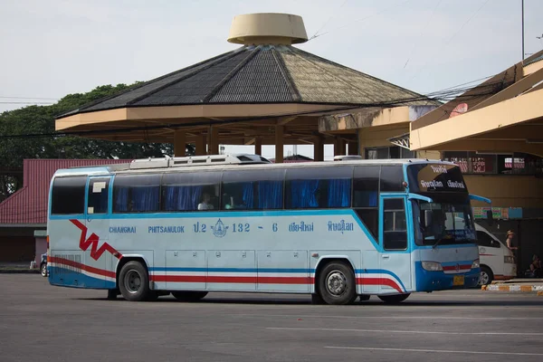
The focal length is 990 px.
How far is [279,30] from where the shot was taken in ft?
165

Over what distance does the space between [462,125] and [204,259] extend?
10.4 meters

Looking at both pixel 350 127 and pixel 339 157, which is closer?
pixel 339 157

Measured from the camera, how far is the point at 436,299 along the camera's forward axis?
24281mm

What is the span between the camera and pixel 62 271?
2644 cm

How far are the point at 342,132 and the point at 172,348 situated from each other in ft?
106

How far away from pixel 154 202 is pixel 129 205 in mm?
814

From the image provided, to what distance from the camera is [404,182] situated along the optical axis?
69.3 ft

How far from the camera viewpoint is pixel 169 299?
26.9 meters

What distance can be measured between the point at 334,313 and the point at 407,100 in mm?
26774

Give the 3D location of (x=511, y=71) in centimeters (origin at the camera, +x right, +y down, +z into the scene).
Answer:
(1006, -460, 4125)

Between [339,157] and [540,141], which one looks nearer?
[339,157]

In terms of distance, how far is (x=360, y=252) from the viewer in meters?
21.5

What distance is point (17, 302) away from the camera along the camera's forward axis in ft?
76.7

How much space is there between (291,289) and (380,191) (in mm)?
3147

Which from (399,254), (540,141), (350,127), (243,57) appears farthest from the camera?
(243,57)

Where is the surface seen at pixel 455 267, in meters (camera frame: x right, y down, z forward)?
(3.97, 1.86, 21.22)

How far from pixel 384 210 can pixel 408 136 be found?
1626cm

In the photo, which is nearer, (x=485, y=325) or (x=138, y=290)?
(x=485, y=325)

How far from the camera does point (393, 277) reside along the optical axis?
68.5 ft

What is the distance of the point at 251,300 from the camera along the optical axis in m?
25.6

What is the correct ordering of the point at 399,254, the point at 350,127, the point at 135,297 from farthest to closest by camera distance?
1. the point at 350,127
2. the point at 135,297
3. the point at 399,254

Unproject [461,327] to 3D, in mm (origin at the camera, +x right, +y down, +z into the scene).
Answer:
(2814, 2169, 14625)
